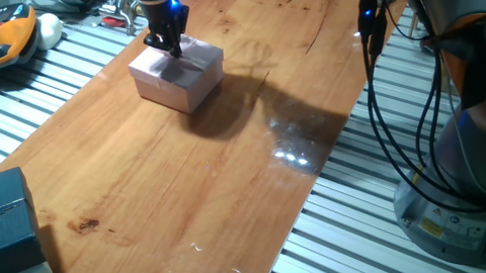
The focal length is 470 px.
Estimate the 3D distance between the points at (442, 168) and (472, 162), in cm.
4.2
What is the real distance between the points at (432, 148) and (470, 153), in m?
0.06
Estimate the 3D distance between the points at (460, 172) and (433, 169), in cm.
4.3
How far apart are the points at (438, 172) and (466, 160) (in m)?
0.04
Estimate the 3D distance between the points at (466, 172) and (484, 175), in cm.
2.4
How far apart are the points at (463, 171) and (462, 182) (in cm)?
1.6
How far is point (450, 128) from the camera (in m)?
0.69
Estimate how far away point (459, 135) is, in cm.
68.0
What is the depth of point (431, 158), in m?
0.71
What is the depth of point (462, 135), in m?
0.68
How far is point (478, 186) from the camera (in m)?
0.66
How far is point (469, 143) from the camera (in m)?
0.67
